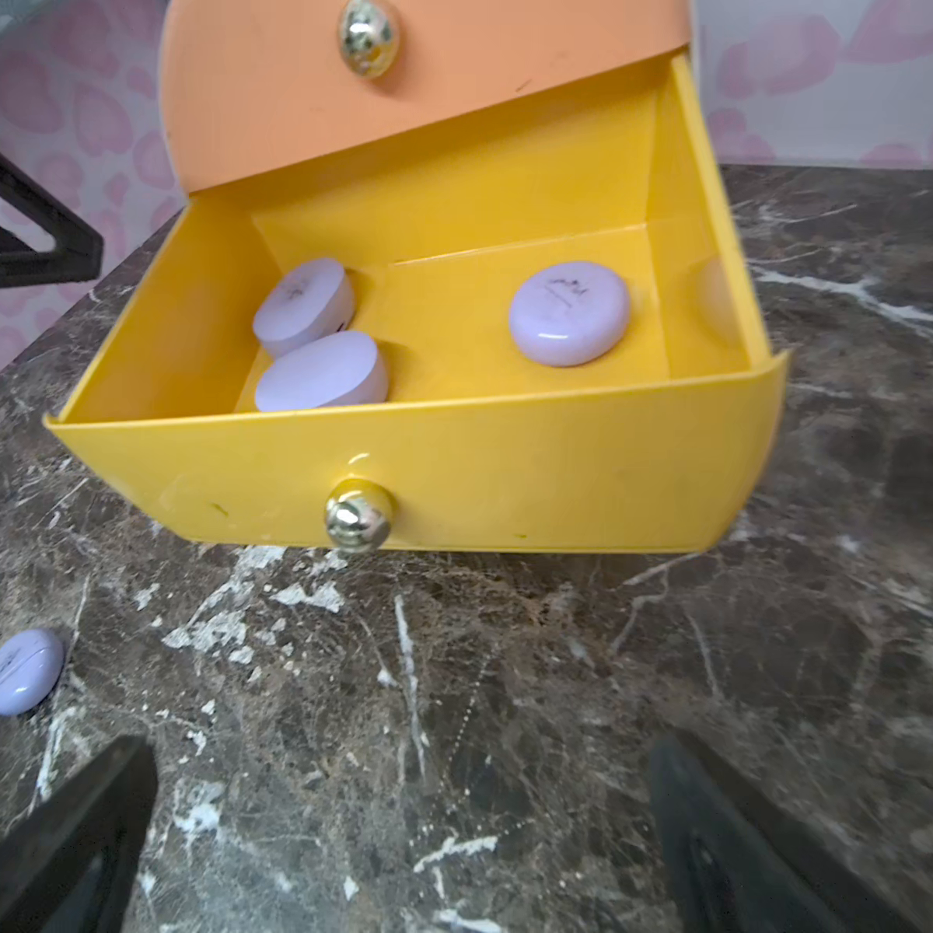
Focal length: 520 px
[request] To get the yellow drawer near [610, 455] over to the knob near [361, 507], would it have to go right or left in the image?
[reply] Left.
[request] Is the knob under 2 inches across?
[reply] Yes.
